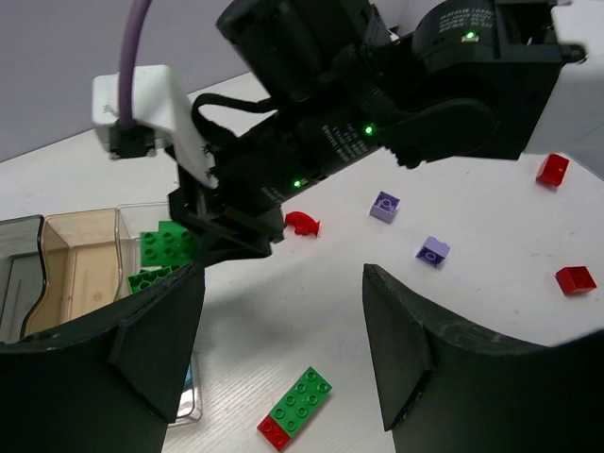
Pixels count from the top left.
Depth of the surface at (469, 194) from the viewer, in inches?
22.7 inches

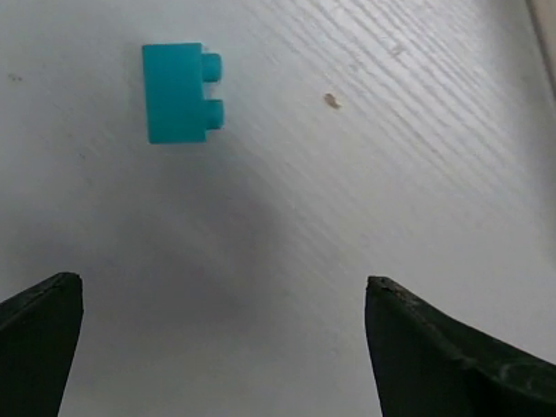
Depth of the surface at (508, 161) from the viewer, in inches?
8.5 inches

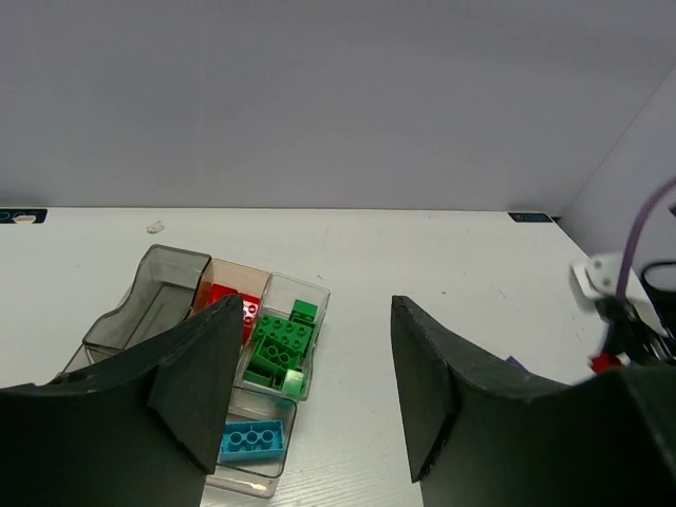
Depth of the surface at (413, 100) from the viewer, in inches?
26.1 inches

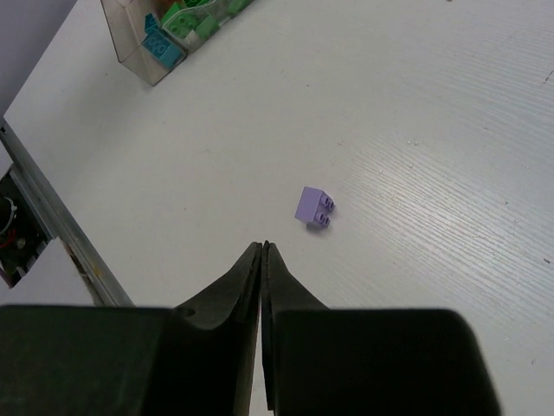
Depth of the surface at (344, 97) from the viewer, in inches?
14.3 inches

